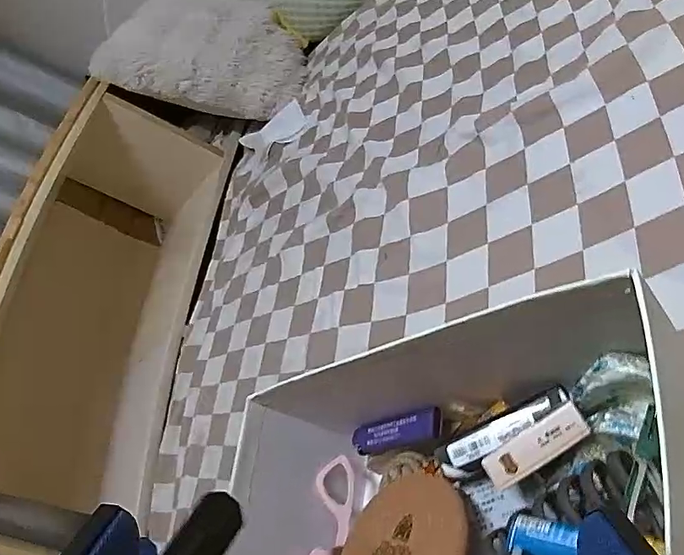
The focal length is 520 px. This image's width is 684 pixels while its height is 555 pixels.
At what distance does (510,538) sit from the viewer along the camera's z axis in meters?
0.209

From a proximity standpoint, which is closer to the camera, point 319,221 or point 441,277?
point 441,277

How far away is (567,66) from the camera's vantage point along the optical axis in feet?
1.288

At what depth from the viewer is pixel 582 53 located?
38.2cm

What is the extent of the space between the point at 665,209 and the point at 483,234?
0.490ft

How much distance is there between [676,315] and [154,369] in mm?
681

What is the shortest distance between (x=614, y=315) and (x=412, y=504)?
0.150 m

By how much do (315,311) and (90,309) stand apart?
0.572 meters

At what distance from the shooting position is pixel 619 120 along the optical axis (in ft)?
1.084

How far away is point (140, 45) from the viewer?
2.432 ft

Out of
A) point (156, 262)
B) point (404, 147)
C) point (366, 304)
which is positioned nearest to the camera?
point (366, 304)

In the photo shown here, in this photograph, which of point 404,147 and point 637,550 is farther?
point 404,147

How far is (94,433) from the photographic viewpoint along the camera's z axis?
799mm

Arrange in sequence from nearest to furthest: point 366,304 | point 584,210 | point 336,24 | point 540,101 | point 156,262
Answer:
point 584,210 < point 540,101 < point 366,304 < point 336,24 < point 156,262

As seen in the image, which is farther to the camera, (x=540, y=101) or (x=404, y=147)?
(x=404, y=147)

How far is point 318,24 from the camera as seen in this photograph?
0.856 meters

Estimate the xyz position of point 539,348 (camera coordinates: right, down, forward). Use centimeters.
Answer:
(9.3, 3.2, 23.2)

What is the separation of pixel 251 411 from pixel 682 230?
0.986 feet

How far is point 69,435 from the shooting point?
30.42 inches

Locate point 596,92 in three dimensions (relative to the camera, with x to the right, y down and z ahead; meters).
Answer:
(0.194, -0.152, 0.356)

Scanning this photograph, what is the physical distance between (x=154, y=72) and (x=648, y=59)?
2.272ft

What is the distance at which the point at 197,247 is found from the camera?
31.45 inches

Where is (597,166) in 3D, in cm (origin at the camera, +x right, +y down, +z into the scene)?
(17.9, -8.4, 33.4)
